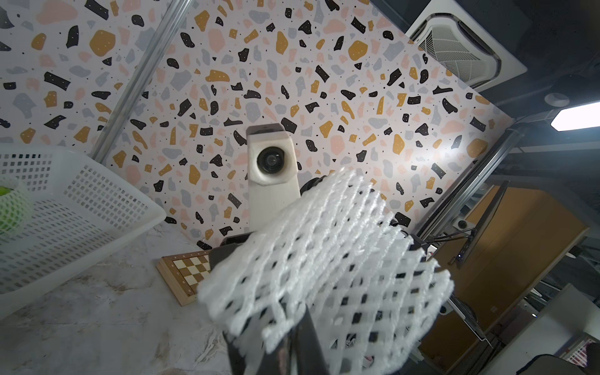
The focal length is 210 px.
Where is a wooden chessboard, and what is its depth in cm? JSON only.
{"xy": [184, 270], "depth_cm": 51.9}
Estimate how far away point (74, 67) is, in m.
0.509
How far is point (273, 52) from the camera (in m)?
0.679
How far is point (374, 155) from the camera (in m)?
0.718
